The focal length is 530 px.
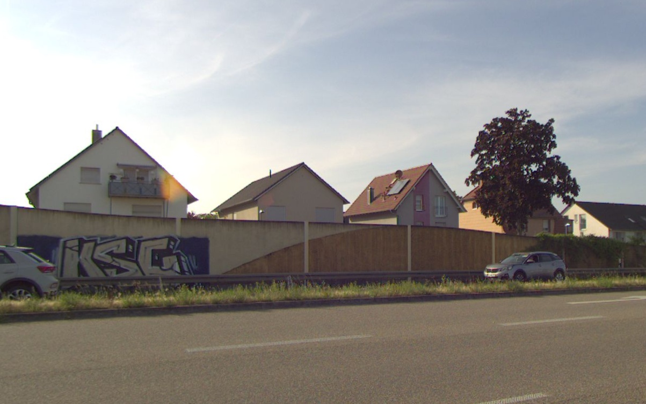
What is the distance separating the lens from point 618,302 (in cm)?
1260

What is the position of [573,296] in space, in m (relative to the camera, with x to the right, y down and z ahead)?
(6.80, 2.45, 13.95)

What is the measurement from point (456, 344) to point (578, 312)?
4.89 m

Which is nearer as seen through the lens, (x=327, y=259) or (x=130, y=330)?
(x=130, y=330)

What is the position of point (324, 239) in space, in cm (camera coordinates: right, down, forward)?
(10, 180, 2598)

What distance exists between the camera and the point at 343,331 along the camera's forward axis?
8719mm

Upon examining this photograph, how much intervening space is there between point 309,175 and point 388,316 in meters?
39.4

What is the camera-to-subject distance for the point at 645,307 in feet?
38.9

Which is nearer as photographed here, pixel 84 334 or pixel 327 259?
pixel 84 334

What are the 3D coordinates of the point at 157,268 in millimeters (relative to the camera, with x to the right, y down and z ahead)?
(-6944, 2699, 22429)

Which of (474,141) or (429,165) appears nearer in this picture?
(474,141)

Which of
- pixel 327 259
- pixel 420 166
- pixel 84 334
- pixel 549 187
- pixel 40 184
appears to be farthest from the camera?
pixel 420 166

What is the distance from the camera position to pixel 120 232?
21922 millimetres

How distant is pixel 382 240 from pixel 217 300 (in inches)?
656

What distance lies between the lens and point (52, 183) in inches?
1582

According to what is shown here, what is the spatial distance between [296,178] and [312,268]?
23776mm

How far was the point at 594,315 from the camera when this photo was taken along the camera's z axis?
10449 mm

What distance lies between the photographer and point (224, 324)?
9.19 metres

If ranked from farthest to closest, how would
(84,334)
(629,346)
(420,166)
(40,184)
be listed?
(420,166), (40,184), (84,334), (629,346)

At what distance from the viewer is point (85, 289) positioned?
11.9 metres

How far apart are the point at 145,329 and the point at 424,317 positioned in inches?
203

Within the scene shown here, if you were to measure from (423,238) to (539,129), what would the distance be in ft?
48.0

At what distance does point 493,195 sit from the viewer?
3864cm
